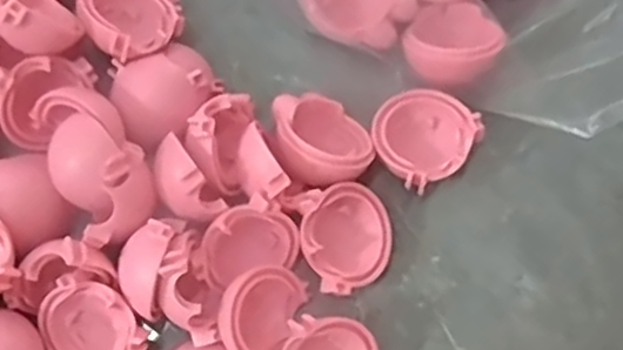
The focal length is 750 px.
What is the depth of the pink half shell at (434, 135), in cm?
22.9
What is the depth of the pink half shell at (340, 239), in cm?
22.2
